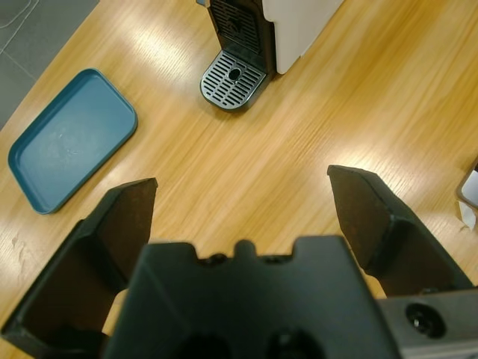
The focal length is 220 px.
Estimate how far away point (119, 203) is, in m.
0.089
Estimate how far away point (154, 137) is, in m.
0.356
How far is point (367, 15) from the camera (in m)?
0.326
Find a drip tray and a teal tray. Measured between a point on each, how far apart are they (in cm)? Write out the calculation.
Drip tray: at (233, 78), depth ≈ 32.2 cm
Teal tray: at (71, 137), depth ≈ 38.3 cm
Gap in the image plane ≈ 29.4 cm
Depth gap = 38.3 − 32.2 = 6.1 cm
Straight-line distance = √(gap in the image plane² + depth gap²) = √(29.4² + 6.1²) = 30.0 cm
